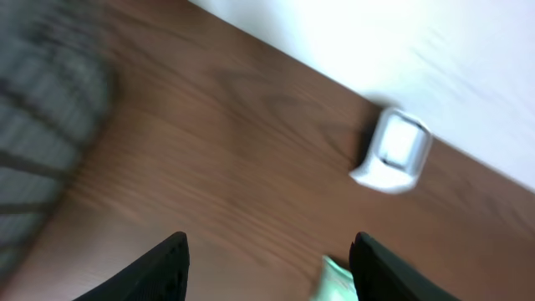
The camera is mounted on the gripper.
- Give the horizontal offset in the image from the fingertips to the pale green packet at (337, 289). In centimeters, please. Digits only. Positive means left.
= -10.2
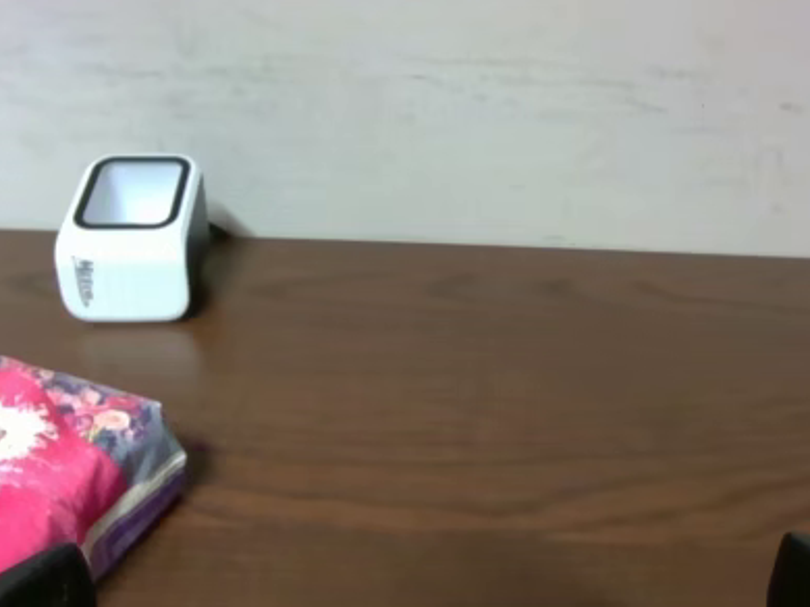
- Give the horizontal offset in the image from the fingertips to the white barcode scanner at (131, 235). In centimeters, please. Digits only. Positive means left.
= 19.6
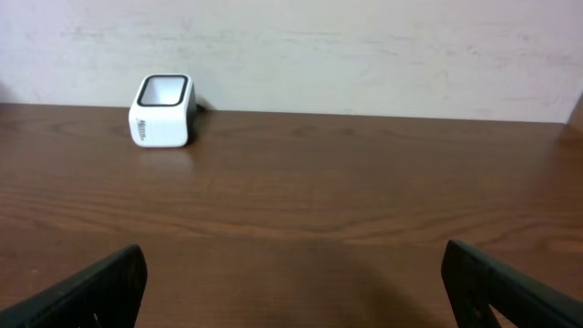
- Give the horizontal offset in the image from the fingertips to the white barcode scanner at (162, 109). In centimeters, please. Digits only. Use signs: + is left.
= 19.5
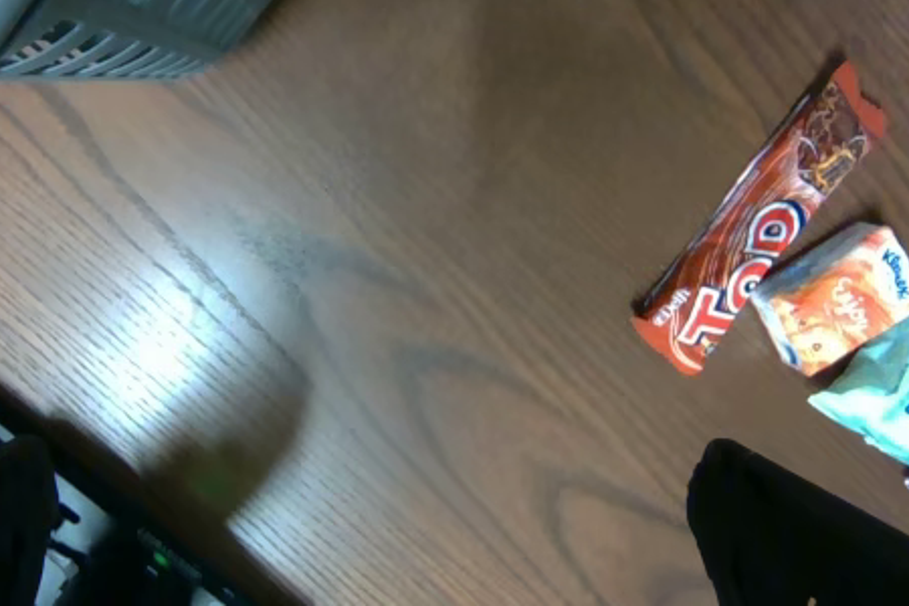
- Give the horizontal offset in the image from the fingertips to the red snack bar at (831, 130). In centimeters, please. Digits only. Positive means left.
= -23.6
